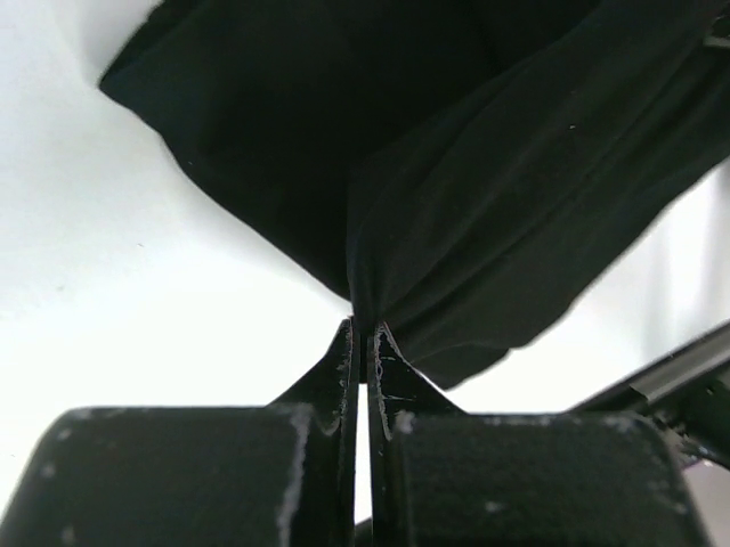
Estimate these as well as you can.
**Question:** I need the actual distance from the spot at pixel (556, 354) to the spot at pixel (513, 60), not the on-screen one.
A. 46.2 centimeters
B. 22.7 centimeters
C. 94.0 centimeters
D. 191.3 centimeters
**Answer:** B.

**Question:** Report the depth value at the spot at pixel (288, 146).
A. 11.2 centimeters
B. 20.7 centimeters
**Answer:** B.

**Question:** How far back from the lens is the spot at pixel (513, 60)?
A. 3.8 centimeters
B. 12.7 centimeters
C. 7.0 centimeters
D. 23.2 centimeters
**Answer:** D.

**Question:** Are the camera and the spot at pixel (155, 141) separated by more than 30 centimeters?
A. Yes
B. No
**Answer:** B.

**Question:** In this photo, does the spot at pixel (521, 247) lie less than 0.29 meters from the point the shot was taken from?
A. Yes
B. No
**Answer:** A.

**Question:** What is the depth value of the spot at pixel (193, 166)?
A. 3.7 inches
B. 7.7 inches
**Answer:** B.

